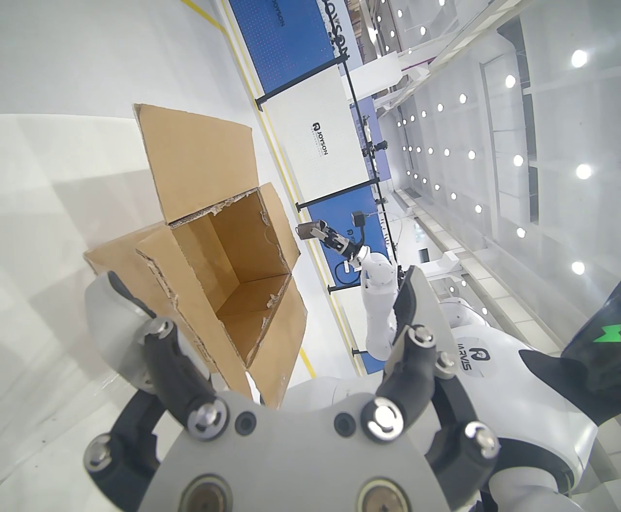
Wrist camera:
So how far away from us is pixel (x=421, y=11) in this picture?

about 4.78 metres

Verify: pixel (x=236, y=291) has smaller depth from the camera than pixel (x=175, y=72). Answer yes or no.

yes

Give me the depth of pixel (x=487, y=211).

about 5.54 metres

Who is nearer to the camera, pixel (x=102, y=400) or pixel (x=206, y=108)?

pixel (x=102, y=400)

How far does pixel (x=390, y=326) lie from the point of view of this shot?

about 0.74 metres

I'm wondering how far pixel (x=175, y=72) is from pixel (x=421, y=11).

about 6.57 metres

